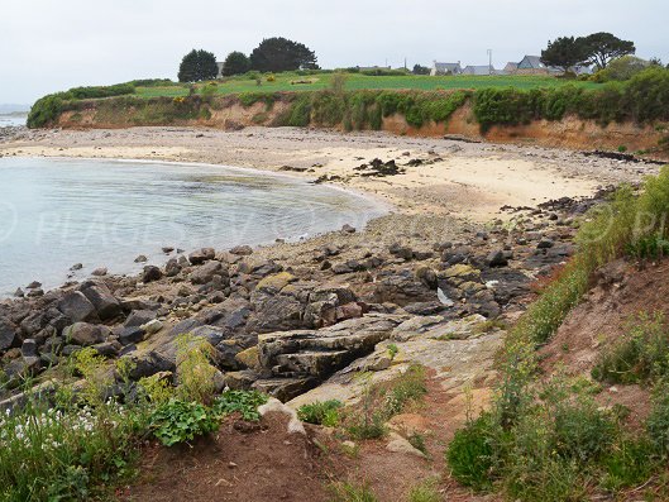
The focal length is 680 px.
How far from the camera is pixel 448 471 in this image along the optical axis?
19.4ft

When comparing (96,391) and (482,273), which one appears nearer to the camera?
(96,391)

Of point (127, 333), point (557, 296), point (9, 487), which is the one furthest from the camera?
point (127, 333)

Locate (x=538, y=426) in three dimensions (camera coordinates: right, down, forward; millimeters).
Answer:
(1648, 1423, 5484)

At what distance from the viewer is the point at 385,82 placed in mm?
67722

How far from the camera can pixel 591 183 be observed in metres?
29.1

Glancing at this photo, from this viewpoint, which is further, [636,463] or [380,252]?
[380,252]

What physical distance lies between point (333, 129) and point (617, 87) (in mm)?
24567

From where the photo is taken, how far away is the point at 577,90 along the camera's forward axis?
43886mm

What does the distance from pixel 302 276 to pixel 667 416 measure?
39.6 feet

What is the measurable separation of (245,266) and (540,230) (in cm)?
902

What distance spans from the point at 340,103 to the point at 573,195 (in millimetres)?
35077

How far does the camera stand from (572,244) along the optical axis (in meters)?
17.4

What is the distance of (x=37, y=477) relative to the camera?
15.7 feet

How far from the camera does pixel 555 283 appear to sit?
9.61 metres

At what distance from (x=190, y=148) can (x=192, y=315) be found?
43124 mm

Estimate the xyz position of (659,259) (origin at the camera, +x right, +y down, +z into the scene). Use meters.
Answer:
(3.82, 0.10, 7.97)

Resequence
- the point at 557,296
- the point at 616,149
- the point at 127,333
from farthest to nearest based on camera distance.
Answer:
1. the point at 616,149
2. the point at 127,333
3. the point at 557,296

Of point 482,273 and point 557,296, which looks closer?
point 557,296

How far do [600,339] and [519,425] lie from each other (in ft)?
6.84

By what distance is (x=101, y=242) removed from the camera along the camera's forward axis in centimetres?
2519

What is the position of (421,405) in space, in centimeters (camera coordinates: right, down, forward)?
(102, 180, 791)

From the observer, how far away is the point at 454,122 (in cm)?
5044
